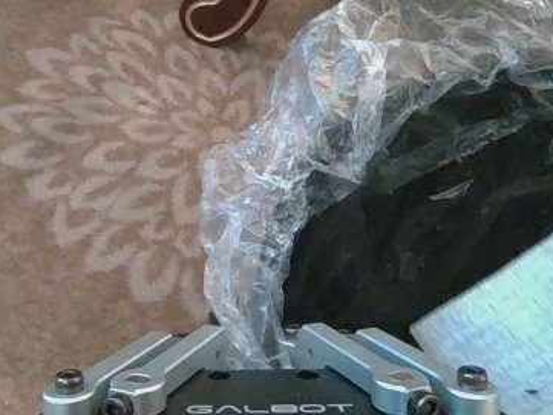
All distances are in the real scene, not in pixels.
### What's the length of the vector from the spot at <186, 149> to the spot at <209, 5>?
About 7.9 inches.

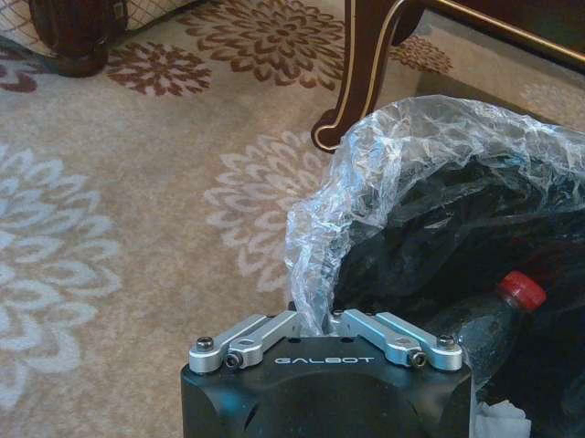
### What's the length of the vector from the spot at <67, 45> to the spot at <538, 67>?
About 65.8 inches.

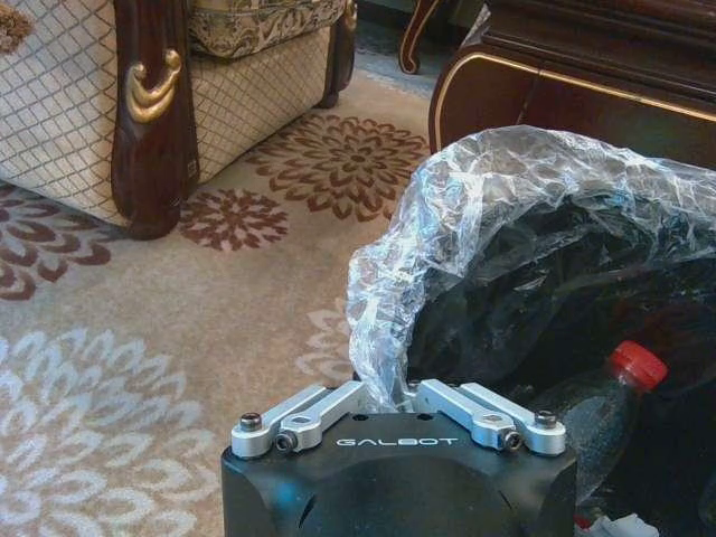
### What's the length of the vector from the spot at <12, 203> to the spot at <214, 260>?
About 16.2 inches.

